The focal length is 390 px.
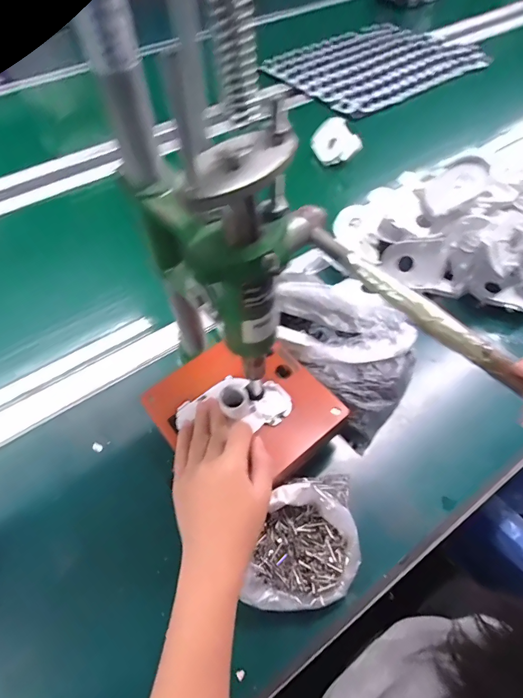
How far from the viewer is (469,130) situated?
1023mm

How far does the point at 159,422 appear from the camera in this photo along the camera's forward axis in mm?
376

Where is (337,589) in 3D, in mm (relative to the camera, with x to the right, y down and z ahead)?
(66, 210, 337)

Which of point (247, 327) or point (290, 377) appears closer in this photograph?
point (247, 327)

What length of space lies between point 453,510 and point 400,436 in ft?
0.304

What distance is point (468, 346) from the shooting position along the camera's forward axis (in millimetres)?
247

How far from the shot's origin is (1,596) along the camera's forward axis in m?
0.357

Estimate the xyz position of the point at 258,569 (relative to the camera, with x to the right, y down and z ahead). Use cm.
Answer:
(-0.3, 19.3, 33.9)

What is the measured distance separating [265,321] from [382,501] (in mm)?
261

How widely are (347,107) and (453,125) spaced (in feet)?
1.205

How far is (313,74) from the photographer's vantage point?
90.7 cm

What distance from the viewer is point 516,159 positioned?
2.102 feet

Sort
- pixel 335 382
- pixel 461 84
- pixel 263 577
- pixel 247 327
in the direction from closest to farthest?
1. pixel 247 327
2. pixel 263 577
3. pixel 335 382
4. pixel 461 84

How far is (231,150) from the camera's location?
0.190m

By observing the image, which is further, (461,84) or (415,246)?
(461,84)

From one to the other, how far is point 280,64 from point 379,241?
0.673 m

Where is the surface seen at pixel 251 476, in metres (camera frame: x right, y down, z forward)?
(-0.008, 0.106, 0.323)

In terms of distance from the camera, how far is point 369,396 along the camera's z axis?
0.427 m

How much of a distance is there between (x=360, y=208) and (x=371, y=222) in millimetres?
35

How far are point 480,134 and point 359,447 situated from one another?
101.6cm

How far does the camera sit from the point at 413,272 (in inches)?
21.28

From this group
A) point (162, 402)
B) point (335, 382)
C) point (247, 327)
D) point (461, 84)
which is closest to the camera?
point (247, 327)

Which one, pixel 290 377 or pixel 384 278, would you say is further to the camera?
pixel 290 377
